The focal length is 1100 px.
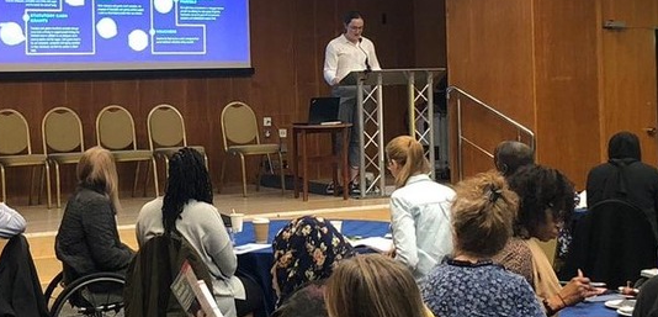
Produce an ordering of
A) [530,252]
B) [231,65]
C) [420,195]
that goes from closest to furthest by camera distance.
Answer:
[530,252]
[420,195]
[231,65]

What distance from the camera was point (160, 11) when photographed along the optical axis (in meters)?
11.6

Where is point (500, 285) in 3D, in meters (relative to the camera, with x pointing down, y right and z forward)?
(0.37, 0.50, 3.19)

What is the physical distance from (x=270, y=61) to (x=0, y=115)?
9.87 ft

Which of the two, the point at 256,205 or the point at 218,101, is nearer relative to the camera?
the point at 256,205

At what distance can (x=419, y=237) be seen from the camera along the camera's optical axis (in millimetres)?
5010

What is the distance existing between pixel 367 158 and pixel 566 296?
7.10m

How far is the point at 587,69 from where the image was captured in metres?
11.1

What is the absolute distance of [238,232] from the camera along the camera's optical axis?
607 cm

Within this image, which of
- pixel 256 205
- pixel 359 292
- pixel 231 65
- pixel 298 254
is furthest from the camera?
pixel 231 65

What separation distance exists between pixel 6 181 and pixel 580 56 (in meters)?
5.90

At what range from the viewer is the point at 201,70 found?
11.9 metres

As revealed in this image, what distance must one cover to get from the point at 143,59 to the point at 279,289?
28.2 feet

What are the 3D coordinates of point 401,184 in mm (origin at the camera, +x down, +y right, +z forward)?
(124, 347, 5255)

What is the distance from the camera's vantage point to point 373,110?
11.2 meters

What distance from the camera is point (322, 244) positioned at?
318cm

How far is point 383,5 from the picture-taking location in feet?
42.6

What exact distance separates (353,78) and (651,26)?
11.4 ft

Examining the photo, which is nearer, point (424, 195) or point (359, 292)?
point (359, 292)

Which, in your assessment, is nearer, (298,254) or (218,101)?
(298,254)

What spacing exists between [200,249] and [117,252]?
0.99 meters

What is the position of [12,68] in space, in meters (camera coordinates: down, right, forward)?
(-0.89, -3.12, 11.08)

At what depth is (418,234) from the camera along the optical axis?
5010 millimetres
